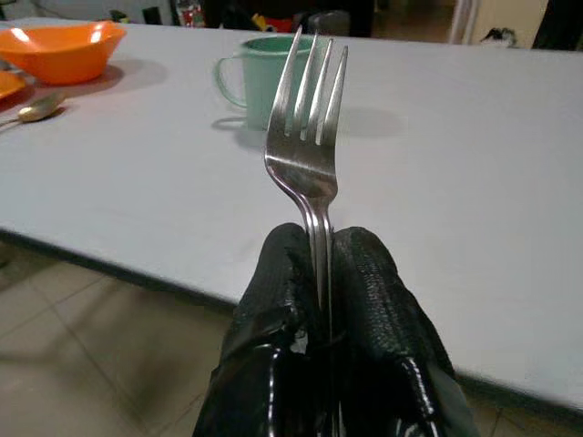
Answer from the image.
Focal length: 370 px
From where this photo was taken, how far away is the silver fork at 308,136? About 12.6 cm
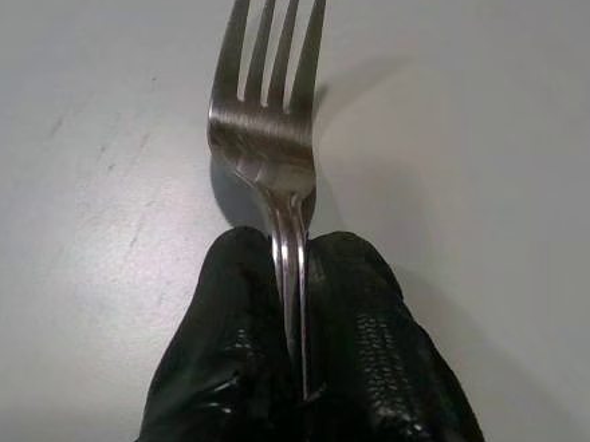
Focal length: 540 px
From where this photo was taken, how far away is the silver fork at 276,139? About 11.1 cm
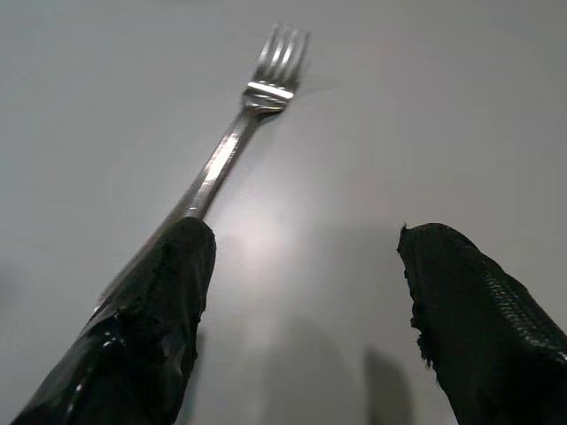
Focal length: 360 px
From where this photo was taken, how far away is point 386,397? About 11.5 cm
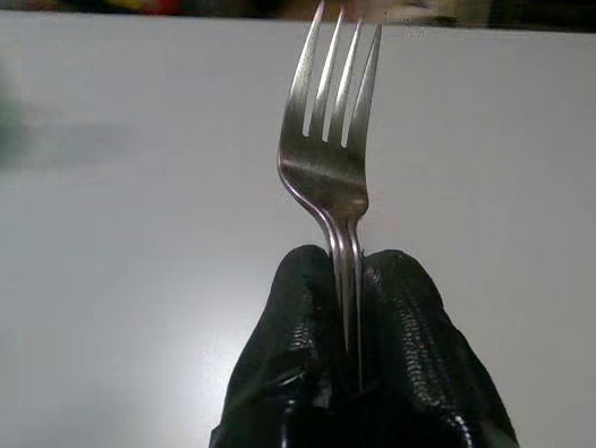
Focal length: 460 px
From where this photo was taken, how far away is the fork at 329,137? About 12.6 cm
